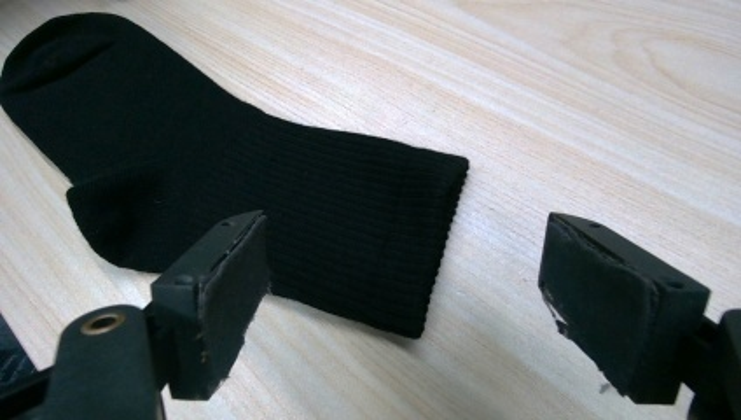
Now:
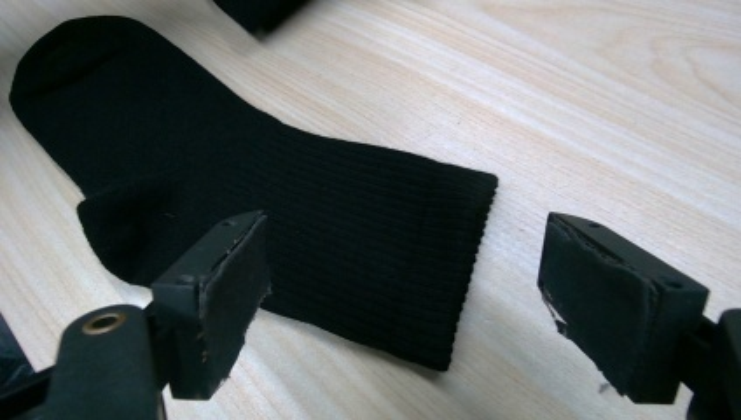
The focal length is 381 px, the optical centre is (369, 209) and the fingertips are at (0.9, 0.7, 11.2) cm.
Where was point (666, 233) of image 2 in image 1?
[624, 209]
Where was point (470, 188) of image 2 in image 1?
[443, 170]
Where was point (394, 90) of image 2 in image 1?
[372, 81]
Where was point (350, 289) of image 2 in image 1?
[329, 266]
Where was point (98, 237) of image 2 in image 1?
[87, 221]
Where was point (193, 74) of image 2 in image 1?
[179, 68]
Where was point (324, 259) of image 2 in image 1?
[305, 239]
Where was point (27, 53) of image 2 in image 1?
[14, 50]
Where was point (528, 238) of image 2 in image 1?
[497, 217]
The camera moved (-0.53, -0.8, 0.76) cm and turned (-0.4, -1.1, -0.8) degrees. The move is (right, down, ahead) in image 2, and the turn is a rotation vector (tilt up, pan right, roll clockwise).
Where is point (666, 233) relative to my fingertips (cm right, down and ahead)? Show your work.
Match in image 1: (624, 209)
Lens distortion: small
Without the rotation = (624, 209) rotated by (0.4, 1.1, 0.8) degrees = (635, 210)
Shift in x = 635 - 666 = -31 px
Pixels from centre = 635 - 369 = 266 px
Depth = (focal length · move right - pixels from centre · move ahead) / shift = (381 · (-0.53) - 266 · 0.76) / (-31) = (-201.93 - 202.16) / (-31) = -404.09 / (-31) = 13.0 cm
Right of the camera = (x - centre x) · depth / focal length = (666 - 369) · 13.0 / 381 = 10.1 cm
Down from the camera = (y - centre y) · depth / focal length = (233 - 209) · 13.0 / 381 = 0.8 cm
From the fingertips = (right, down, depth) - fingertips = (10.1, 0.8, 13.0) - (0.9, 0.7, 11.2) = (9.2, 0.1, 1.8) cm
If I closed now, would that point be between the fingertips? no
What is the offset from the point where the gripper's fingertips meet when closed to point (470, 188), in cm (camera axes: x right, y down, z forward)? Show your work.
Match in image 1: (443, 170)
Lens distortion: small
Without the rotation = (443, 170) rotated by (0.4, 1.1, 0.8) degrees = (451, 168)
Shift in y = 168 - 188 = -20 px
Pixels from centre = 168 - 209 = -41 px
Depth = (focal length · move down - pixels from centre · move ahead) / shift = (381 · (-0.8) - (-41) · 0.76) / (-20) = (-304.8 - (-31.16)) / (-20) = -273.64 / (-20) = 13.7 cm
Right of the camera = (x - centre x) · depth / focal length = (470 - 369) · 13.7 / 381 = 3.6 cm
Down from the camera = (y - centre y) · depth / focal length = (188 - 209) · 13.7 / 381 = -0.8 cm
From the fingertips = (right, down, depth) - fingertips = (3.6, -0.8, 13.7) - (0.9, 0.7, 11.2) = (2.7, -1.5, 2.5) cm
If I closed now, would that point be between the fingertips? no
